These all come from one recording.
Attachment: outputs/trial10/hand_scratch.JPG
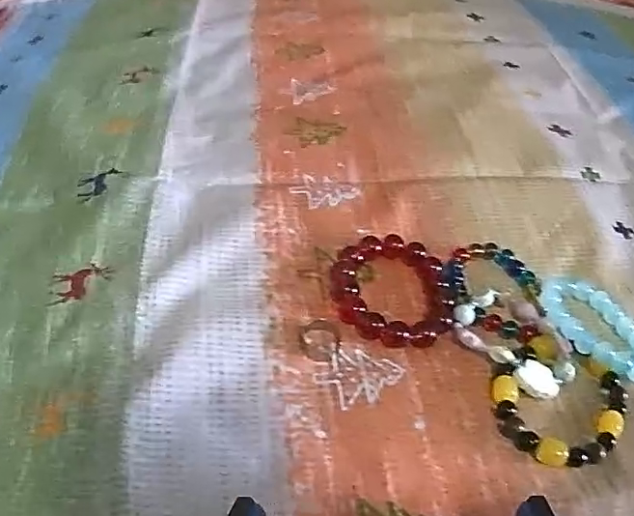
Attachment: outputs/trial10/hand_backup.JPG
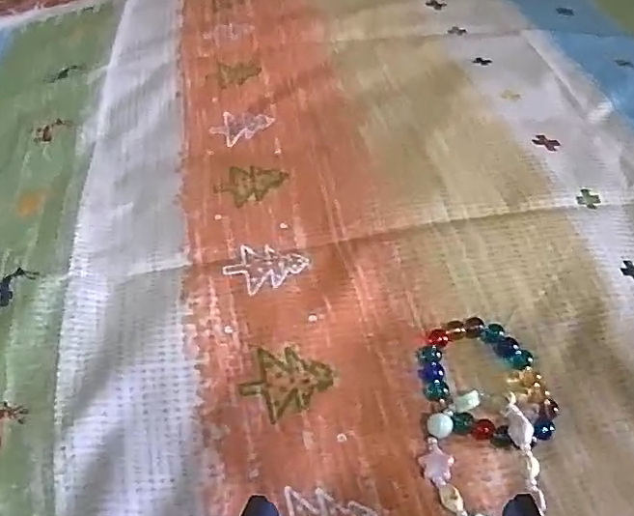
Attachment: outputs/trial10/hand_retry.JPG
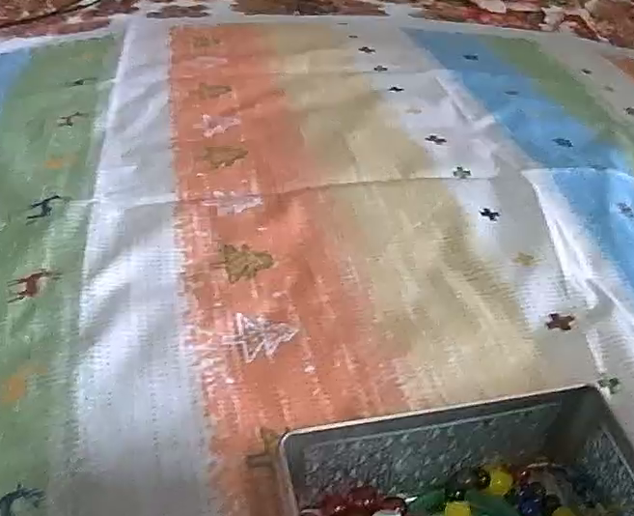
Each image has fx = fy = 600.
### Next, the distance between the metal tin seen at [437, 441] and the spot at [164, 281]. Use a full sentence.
A straight line from the metal tin seen at [437, 441] to the spot at [164, 281] would be 20.8 centimetres long.

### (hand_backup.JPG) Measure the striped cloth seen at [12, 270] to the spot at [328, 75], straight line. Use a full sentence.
Measured point to point, the striped cloth seen at [12, 270] and the spot at [328, 75] are 25.8 centimetres apart.

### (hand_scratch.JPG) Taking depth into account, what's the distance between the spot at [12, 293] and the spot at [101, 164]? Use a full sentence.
The vector from the spot at [12, 293] to the spot at [101, 164] has a length of 11.7 centimetres.

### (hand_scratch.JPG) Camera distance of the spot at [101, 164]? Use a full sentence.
Relative to the camera, the spot at [101, 164] sits at a depth of 38.1 centimetres.

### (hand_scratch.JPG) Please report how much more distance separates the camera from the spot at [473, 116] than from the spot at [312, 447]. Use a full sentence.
The spot at [473, 116] sits deeper in the scene than the spot at [312, 447], by 20.0 centimetres.

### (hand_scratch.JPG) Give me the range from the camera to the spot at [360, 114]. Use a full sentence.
From where the picture was taken, the spot at [360, 114] is about 43.6 centimetres away.

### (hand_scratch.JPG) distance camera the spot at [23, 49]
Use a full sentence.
The range from the camera to the spot at [23, 49] is 53.2 centimetres.

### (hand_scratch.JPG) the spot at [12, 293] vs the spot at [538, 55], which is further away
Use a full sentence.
Of the spot at [12, 293] and the spot at [538, 55], the more distant from the viewpoint is the spot at [538, 55].

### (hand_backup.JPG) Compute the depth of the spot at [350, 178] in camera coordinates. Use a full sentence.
Measured from the camera, the spot at [350, 178] is 34.7 centimetres away.

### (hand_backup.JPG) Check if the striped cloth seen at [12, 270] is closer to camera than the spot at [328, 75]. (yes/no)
yes

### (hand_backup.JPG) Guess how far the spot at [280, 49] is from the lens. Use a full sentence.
From the lens, the spot at [280, 49] is about 46.1 centimetres away.

